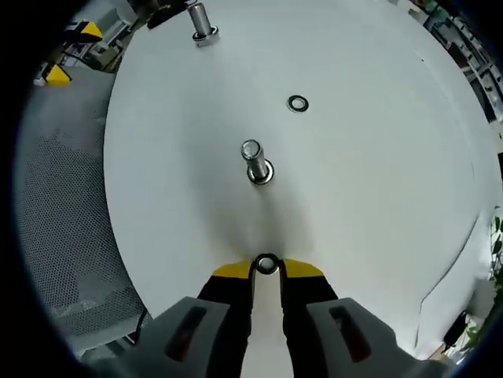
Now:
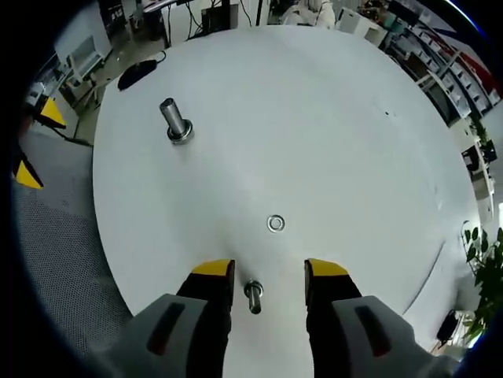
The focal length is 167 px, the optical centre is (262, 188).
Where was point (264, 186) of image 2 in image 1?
[289, 71]
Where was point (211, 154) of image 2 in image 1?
[235, 49]
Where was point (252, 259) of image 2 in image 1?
[266, 140]
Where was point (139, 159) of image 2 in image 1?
[161, 64]
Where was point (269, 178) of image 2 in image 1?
[295, 66]
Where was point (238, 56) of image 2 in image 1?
out of view
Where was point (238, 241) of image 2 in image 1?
[251, 118]
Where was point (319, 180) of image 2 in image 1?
[351, 79]
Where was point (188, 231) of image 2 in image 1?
[194, 111]
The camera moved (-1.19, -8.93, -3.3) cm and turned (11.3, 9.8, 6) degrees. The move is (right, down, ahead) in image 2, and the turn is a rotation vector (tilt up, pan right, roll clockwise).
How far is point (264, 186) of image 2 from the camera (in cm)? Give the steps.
Same point in image 1: (289, 71)
Lens distortion: too large to triangulate
Depth by eye ≈ 19.6 cm
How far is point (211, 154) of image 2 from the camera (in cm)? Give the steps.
Same point in image 1: (235, 49)
Lens distortion: too large to triangulate
Depth by eye ≈ 20.3 cm
